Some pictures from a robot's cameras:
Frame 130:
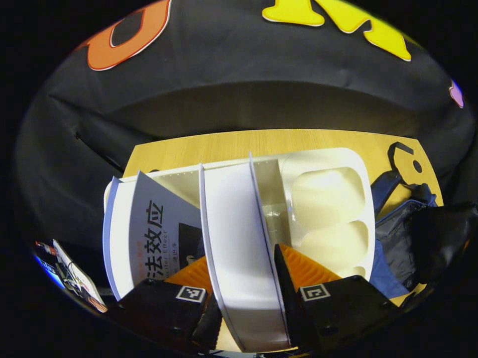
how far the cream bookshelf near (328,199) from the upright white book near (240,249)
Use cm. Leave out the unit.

11.8

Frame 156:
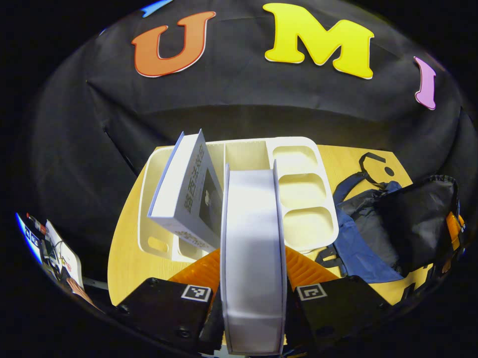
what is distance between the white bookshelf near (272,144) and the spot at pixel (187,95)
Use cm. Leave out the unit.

35.1

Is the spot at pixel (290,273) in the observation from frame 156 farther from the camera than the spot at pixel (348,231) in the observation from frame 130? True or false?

false

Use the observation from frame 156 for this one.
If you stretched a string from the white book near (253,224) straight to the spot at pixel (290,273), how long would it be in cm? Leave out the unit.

5.2

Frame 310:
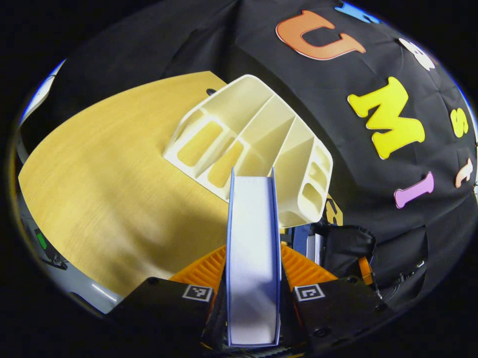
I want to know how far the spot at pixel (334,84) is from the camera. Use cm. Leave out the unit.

39.3

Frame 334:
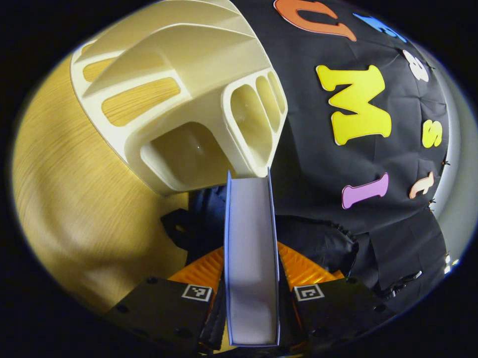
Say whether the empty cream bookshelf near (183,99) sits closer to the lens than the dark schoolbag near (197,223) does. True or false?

false

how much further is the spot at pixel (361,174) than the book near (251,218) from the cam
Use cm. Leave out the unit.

42.8

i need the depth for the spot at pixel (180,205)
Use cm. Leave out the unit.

20.9

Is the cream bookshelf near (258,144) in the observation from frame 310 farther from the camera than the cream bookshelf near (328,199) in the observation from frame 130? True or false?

true

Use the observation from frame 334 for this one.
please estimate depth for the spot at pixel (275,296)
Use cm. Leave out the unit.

7.5

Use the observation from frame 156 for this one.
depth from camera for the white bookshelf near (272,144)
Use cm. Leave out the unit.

29.0

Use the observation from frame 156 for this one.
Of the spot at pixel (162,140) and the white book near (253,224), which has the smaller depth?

white book near (253,224)

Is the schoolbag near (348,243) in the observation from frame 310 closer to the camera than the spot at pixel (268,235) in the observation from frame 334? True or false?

false

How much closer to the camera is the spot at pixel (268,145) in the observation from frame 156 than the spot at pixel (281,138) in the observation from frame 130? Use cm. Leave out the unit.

9.5

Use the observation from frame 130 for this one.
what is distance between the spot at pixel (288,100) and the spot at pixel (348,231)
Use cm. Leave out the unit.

31.5

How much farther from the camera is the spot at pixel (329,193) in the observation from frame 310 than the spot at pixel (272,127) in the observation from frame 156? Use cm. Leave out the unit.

24.3

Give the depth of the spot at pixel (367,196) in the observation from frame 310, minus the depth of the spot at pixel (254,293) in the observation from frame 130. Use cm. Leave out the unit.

55.4

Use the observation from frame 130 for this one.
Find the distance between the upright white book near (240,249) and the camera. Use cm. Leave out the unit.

8.8

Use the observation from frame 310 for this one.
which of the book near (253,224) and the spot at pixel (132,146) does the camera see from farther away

spot at pixel (132,146)

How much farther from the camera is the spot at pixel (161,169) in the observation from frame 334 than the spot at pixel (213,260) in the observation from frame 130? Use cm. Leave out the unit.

6.8

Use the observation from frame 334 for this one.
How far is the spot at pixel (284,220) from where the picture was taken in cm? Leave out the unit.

28.7

